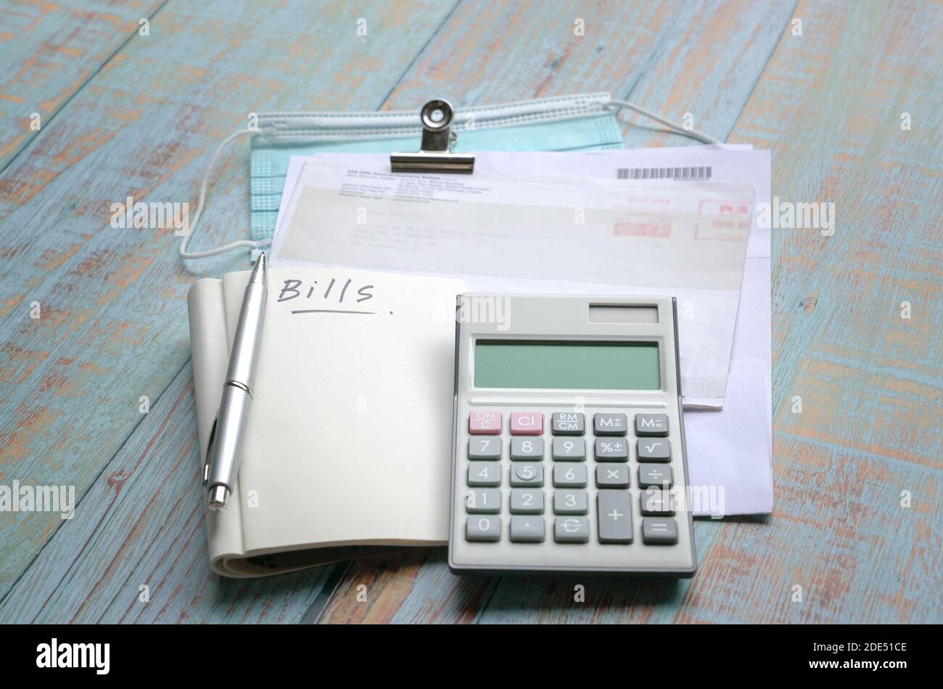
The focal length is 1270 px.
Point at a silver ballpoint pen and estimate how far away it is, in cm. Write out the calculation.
Location: (236, 392)
Edges: (214, 509), (263, 254)
Size in the image = sqrt((263 - 214)^2 + (509 - 254)^2) = 260 px
Real size ≈ 11.3 cm
Depth = focal length * real size / size in the image = 1270 * 11.3 / 260 = 55.2 cm
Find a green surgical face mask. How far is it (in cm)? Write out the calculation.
Location: (406, 134)
Edges: (203, 179), (712, 138)
Size in the image = sqrt((712 - 203)^2 + (179 - 138)^2) = 511 px
Real size ≈ 27.6 cm
Depth = focal length * real size / size in the image = 1270 * 27.6 / 511 = 68.6 cm
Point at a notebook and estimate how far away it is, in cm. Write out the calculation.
Location: (331, 415)
Edges: (311, 565), (354, 271)
Size in the image = sqrt((354 - 311)^2 + (565 - 271)^2) = 297 px
Real size ≈ 13.1 cm
Depth = focal length * real size / size in the image = 1270 * 13.1 / 297 = 56.0 cm
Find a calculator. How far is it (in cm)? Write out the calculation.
Location: (568, 438)
Edges: (553, 296), (582, 571)
Size in the image = sqrt((582 - 553)^2 + (571 - 296)^2) = 277 px
Real size ≈ 11.8 cm
Depth = focal length * real size / size in the image = 1270 * 11.8 / 277 = 54.1 cm
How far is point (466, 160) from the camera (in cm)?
65.9
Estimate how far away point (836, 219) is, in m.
0.643
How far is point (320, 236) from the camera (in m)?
0.642
